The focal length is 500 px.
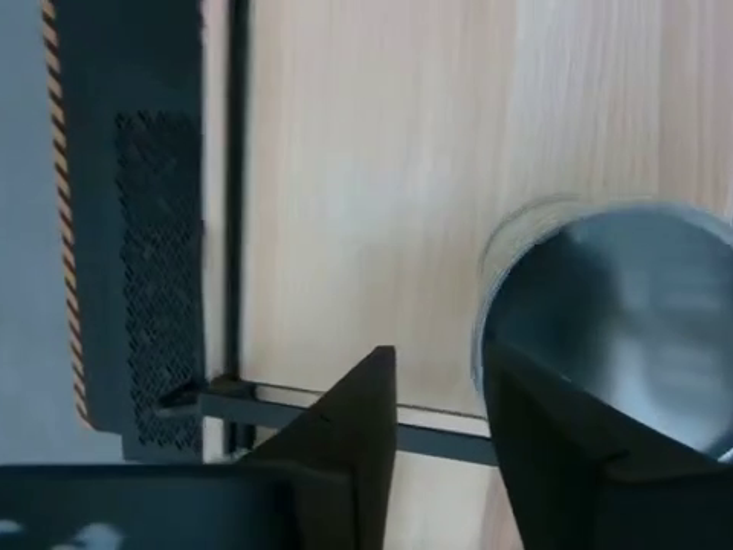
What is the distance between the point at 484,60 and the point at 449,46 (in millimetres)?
15

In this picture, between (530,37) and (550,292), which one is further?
(530,37)

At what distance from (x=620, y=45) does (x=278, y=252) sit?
0.16 m

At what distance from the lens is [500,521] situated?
37.4cm

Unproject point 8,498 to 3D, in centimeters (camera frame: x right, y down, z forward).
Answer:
(-2.6, 1.6, 3.7)

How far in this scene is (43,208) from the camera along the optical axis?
1383 mm

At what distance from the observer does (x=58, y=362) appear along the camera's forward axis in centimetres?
145.0

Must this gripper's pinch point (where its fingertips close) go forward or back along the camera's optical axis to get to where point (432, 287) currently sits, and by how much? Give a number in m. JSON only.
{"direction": "forward", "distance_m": 0.098}

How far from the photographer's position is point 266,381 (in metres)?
0.23

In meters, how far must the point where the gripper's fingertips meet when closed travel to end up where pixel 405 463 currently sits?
0.30

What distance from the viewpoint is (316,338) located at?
221 mm

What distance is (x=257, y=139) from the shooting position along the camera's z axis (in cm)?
21.2

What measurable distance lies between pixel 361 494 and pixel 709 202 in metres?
0.18

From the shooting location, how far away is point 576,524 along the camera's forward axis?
0.06 meters

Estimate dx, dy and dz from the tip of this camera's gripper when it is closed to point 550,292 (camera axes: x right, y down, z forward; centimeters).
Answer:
(3.8, -1.5, 3.4)

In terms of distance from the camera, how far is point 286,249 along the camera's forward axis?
21.7 cm

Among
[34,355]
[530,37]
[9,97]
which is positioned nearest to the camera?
[530,37]

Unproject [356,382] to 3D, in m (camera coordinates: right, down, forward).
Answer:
(-0.002, 0.018, 0.084)

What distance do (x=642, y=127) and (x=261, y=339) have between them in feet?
0.59

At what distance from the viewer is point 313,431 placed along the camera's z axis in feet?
0.22

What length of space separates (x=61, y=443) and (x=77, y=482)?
176.7cm

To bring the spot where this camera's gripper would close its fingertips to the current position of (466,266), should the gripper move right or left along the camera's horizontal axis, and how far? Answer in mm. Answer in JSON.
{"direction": "right", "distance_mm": 25}

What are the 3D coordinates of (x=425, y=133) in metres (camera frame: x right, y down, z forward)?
(0.024, -0.057, 0.198)

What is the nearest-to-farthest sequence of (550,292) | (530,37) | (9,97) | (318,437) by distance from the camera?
(318,437)
(550,292)
(530,37)
(9,97)

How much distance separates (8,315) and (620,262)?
172.7 centimetres

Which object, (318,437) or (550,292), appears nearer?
(318,437)
